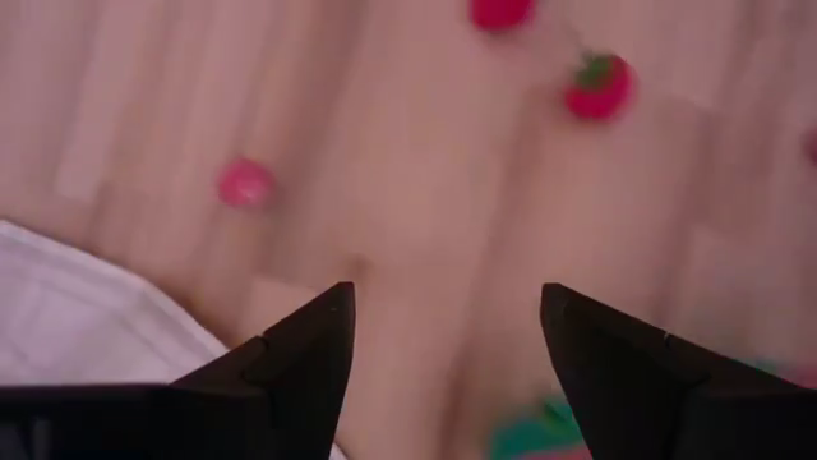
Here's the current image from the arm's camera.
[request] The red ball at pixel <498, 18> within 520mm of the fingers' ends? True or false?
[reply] true
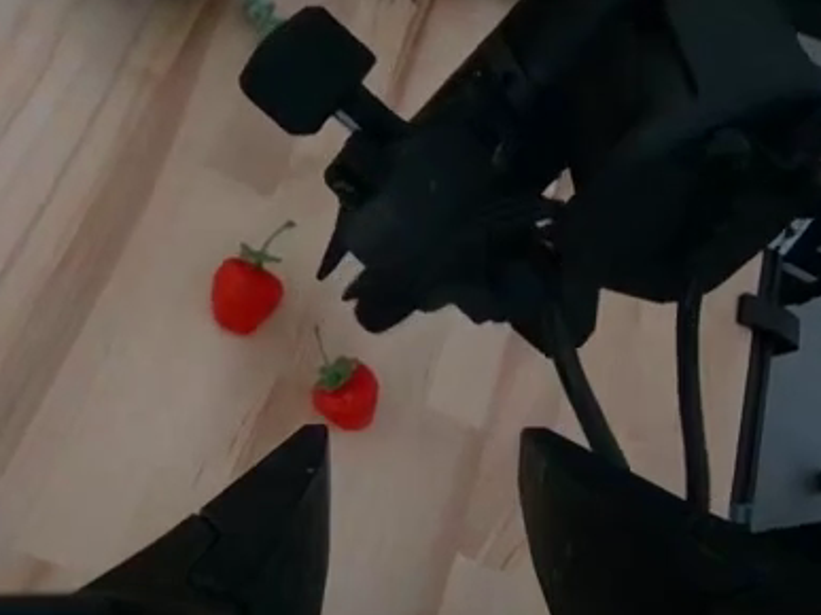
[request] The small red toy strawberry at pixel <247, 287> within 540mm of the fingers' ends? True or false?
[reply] true
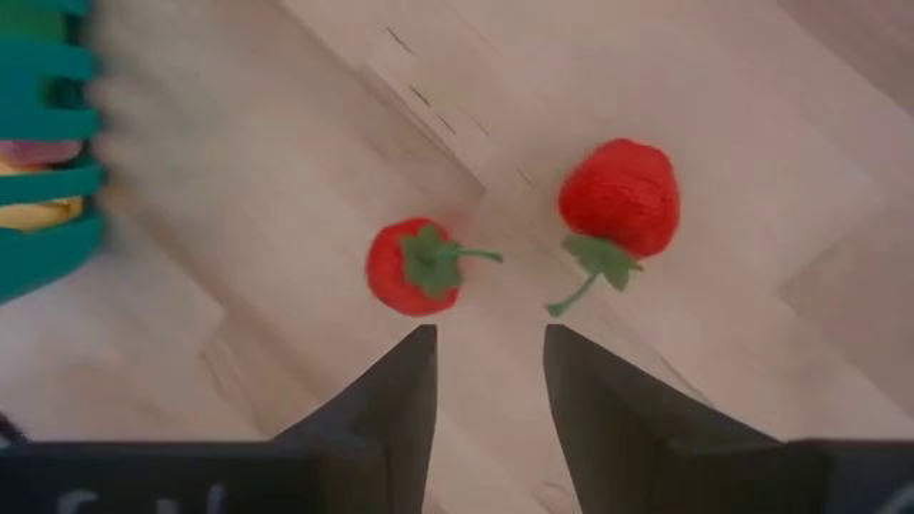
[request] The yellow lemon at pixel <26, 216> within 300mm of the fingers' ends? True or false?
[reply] true
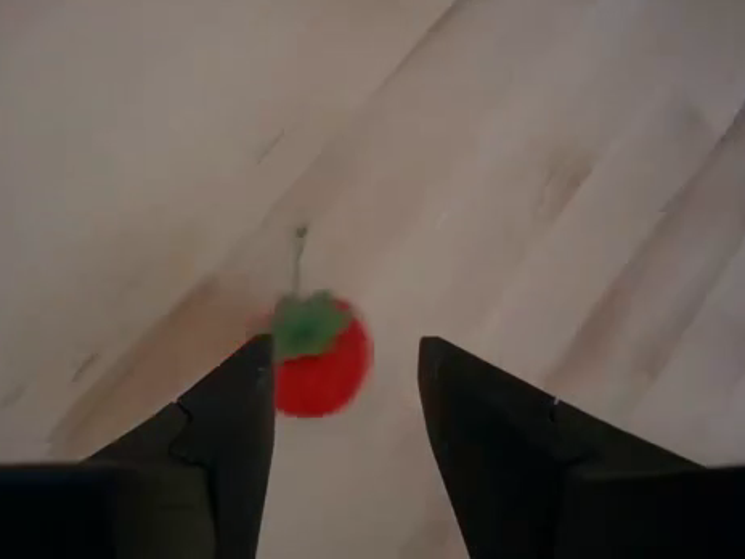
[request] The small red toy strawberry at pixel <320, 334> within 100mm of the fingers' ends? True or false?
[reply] true
